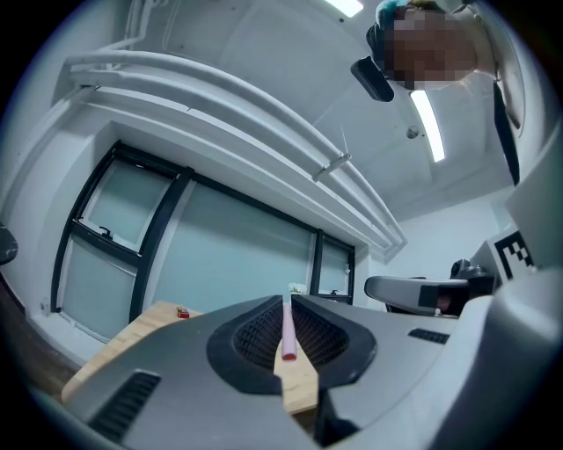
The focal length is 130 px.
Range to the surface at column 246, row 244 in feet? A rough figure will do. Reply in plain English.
From where the picture was taken, the surface at column 246, row 244 is about 4 ft away.
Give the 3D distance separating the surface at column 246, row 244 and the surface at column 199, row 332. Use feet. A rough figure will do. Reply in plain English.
Between the surface at column 246, row 244 and the surface at column 199, row 332, the distance is 4 ft.
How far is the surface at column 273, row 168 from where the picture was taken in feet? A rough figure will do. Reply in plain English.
In this image, the depth of the surface at column 273, row 168 is roughly 4 ft.
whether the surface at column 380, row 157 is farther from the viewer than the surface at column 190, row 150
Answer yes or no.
Yes
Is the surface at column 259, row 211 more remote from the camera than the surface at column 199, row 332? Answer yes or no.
Yes
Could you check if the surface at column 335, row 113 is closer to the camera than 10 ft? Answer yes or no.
Yes
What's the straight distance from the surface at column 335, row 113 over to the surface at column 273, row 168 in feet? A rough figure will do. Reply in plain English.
The real-world distance between the surface at column 335, row 113 and the surface at column 273, row 168 is approximately 5 ft.
